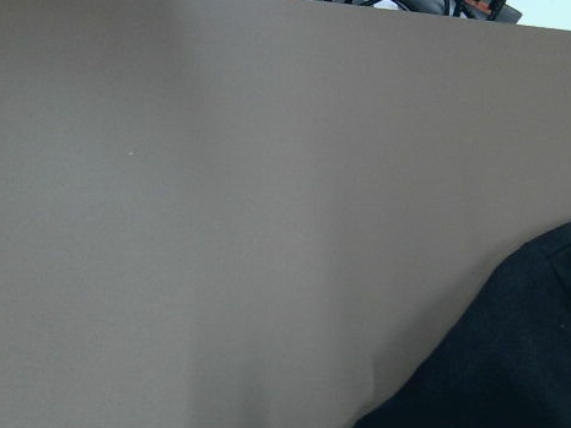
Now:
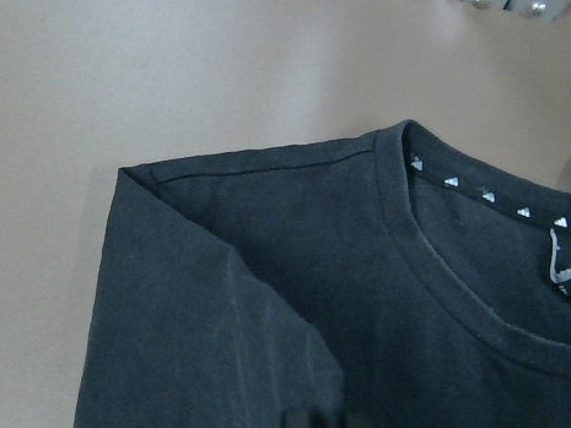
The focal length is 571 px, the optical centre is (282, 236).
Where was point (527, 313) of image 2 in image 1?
out of view
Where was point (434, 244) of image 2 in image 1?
out of view
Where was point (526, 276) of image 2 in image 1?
out of view
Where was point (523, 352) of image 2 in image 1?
out of view
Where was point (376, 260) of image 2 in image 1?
out of view
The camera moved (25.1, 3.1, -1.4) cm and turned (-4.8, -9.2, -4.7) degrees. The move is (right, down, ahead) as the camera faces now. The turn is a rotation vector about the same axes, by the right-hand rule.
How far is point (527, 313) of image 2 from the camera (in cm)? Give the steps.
Same point in image 1: out of view, so can't triangulate
Depth ≈ 27.7 cm
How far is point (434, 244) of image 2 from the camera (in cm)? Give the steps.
Same point in image 1: out of view, so can't triangulate
Depth ≈ 28.0 cm
